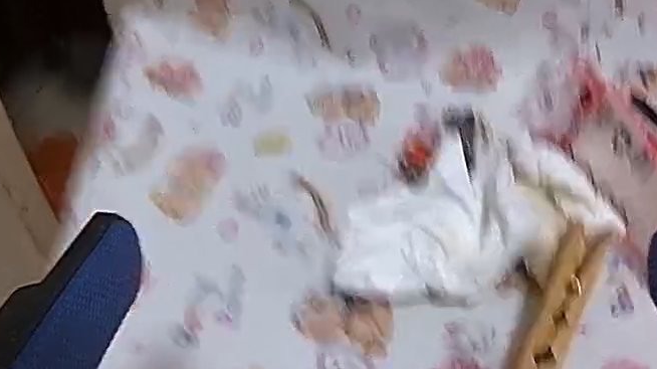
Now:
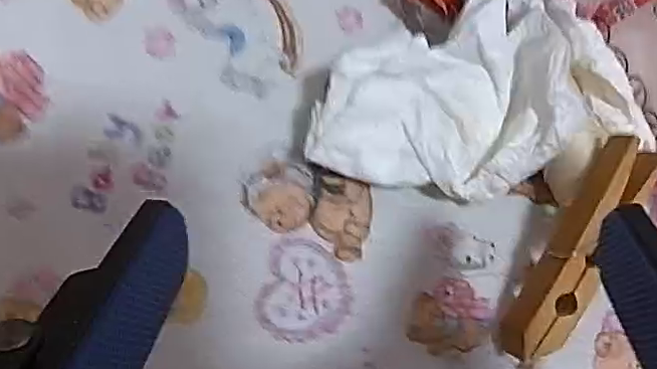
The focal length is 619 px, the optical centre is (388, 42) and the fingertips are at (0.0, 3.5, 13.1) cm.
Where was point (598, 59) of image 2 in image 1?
[554, 171]
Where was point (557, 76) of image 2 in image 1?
[503, 189]
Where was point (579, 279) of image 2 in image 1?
[552, 334]
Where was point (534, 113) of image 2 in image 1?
[496, 221]
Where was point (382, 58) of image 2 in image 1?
[379, 208]
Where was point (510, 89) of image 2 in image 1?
[482, 210]
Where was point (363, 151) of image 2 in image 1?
[373, 275]
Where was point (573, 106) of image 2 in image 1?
[526, 210]
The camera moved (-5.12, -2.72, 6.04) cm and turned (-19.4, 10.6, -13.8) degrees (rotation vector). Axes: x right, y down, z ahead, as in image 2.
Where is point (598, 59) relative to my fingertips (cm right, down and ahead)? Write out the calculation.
In image 1: (554, 171)
Lens distortion: small
With the camera's turn undone = (554, 171) rotated by (19.4, -10.6, 13.8) degrees = (425, -19)
Disparity in x = 425 − 598 = -173 px
Pixels from centre = 425 − 388 = 37 px
Depth = (focal length × move right − pixels from centre × move ahead) ÷ disparity = (619 × (-5.12) − 37 × 6.04) ÷ (-173) = (-3169.28 − 223.48) ÷ (-173) = -3392.76 ÷ (-173) = 19.6 cm
Right of the camera ≈ 6.9 cm
Down from the camera ≈ 0.6 cm
Offset = (right, down, depth) − fingertips = (6.9, 0.6, 19.6) − (0.0, 3.5, 13.1) = (6.9, -2.9, 6.5) cm
If I closed now, would that point be between the fingertips? no
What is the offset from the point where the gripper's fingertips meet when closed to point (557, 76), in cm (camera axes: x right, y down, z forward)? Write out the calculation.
In image 1: (503, 189)
Lens distortion: small
With the camera's turn undone = (503, 189) rotated by (19.4, -10.6, 13.8) degrees = (374, -14)
Disparity in x = 374 − 557 = -183 px
Pixels from centre = 374 − 388 = -14 px
Depth = (focal length × move right − pixels from centre × move ahead) ÷ disparity = (619 × (-5.12) − (-14) × 6.04) ÷ (-183) = (-3169.28 − (-84.56)) ÷ (-183) = -3084.72 ÷ (-183) = 16.9 cm
Right of the camera = (x − centre x) × depth ÷ focal length = (557 − 388) × 16.9 ÷ 619 = 4.6 cm
Down from the camera = (y − centre y) × depth ÷ focal length = (76 − 42) × 16.9 ÷ 619 = 0.9 cm
Offset = (right, down, depth) − fingertips = (4.6, 0.9, 16.9) − (0.0, 3.5, 13.1) = (4.6, -2.6, 3.8) cm
If I closed now, would that point be between the fingertips? no
